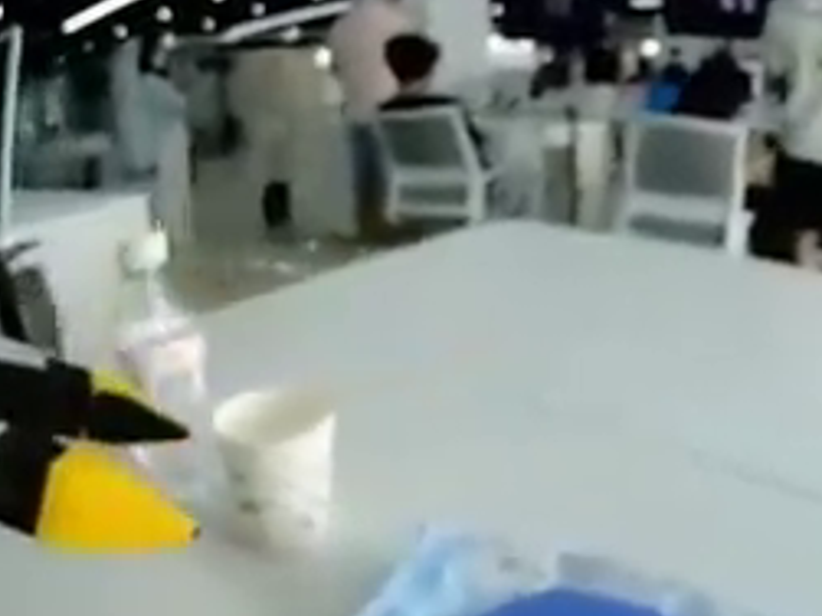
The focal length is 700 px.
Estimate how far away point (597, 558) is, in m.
0.342
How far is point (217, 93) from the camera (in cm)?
493.2
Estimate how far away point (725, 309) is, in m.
0.729
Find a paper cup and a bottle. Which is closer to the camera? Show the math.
Paper cup: pixel (286, 476), depth ≈ 36.8 cm
Bottle: pixel (162, 352), depth ≈ 41.5 cm
Comparison: 36.8 < 41.5
Closer to the camera: paper cup
